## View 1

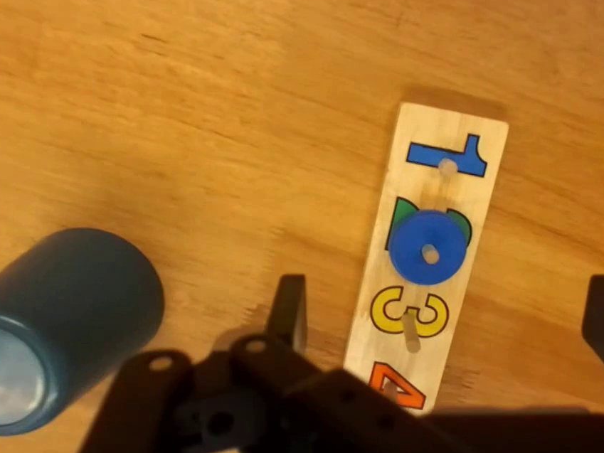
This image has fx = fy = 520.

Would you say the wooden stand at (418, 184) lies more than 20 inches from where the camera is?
No

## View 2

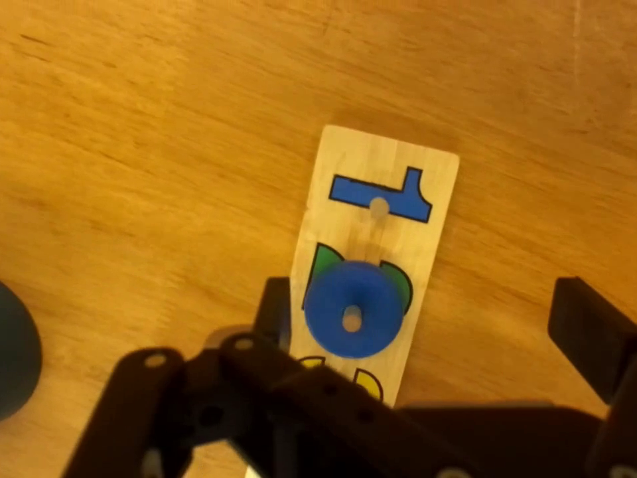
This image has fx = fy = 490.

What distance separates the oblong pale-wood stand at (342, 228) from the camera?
7.8 inches

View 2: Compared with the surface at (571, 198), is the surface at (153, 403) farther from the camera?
No

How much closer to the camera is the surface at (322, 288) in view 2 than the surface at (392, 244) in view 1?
2.6 inches

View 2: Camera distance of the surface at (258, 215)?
8.1 inches

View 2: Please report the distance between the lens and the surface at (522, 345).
8.0 inches

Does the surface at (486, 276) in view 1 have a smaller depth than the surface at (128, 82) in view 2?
No

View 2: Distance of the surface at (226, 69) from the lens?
7.8 inches

